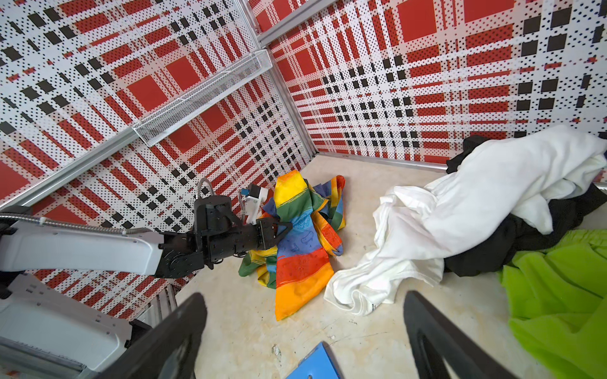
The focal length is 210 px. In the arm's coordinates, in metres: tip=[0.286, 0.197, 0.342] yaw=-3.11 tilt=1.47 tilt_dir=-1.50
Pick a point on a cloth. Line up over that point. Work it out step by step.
Cloth: at (555, 285)
Where the gripper would land: below the picture
Error right in the picture ≈ 0.228 m
Error up in the picture ≈ 0.102 m
Picture right, in the arm's axes = (cos(yaw), sin(yaw)) = (cos(-3.11), sin(-3.11)) = (-1.000, -0.032)
Picture up, in the arm's axes = (-sin(yaw), cos(yaw)) = (0.032, -1.000)
Move = error right × picture right + error up × picture up = 0.228 × (-1.000, -0.032) + 0.102 × (0.032, -1.000) = (-0.225, -0.109) m
Target = tip + move = (0.286, 0.197) + (-0.225, -0.109) = (0.061, 0.088) m
Length of the move = √((-0.225)² + (-0.109)²) = 0.250 m
Already lined up (within 0.02 m)? 0.250 ≥ 0.02, so no
